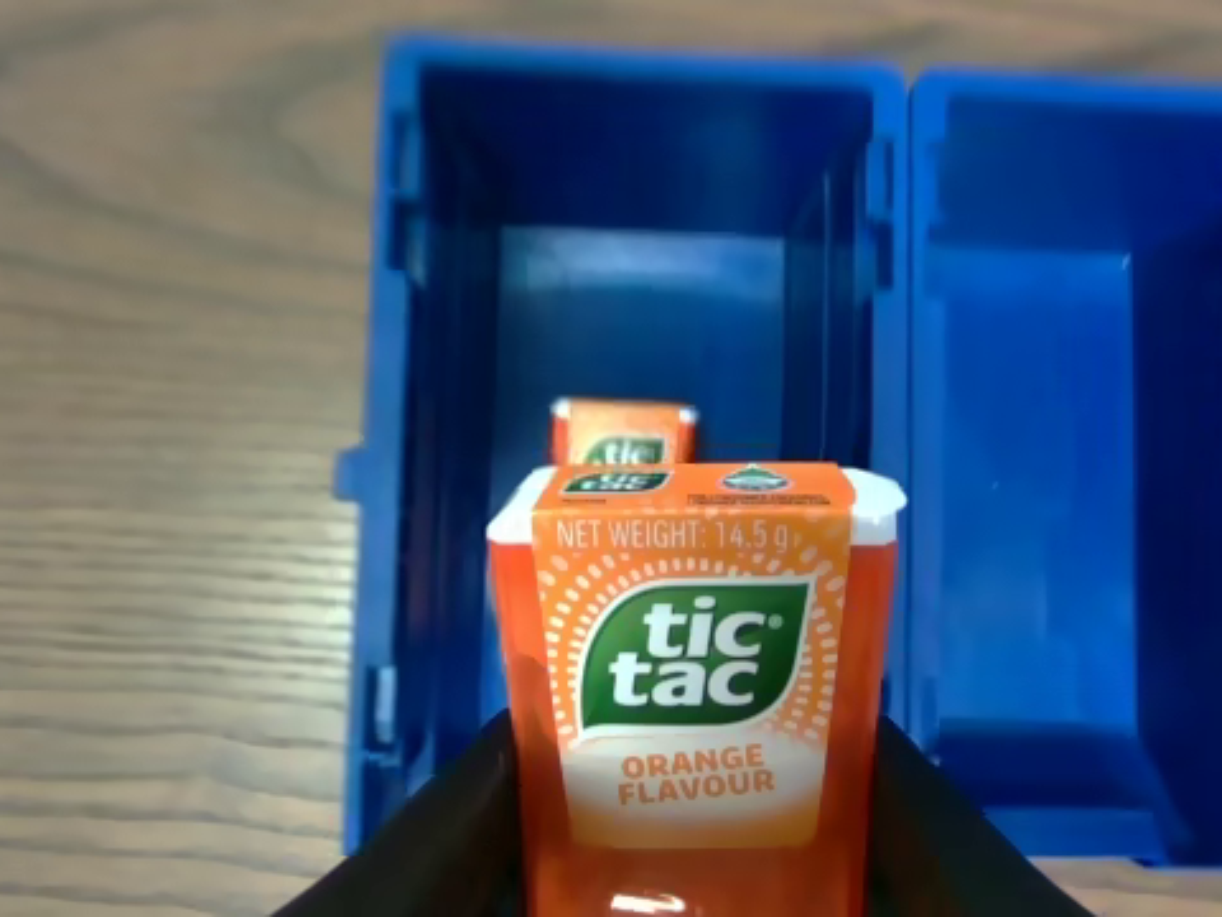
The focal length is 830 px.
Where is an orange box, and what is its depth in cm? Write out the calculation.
Location: (691, 574)
Edges: (510, 690), (879, 690)
Span in pixels = 879 − 510 = 369 px
Actual span ≈ 3.5 cm
Distance = focal length × actual span ÷ span in pixels = 830 × 3.5 ÷ 369 = 7.9 cm
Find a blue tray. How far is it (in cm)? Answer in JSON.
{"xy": [1162, 678], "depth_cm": 21.9}
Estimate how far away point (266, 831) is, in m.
0.22
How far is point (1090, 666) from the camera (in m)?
0.23
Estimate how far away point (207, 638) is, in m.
0.22
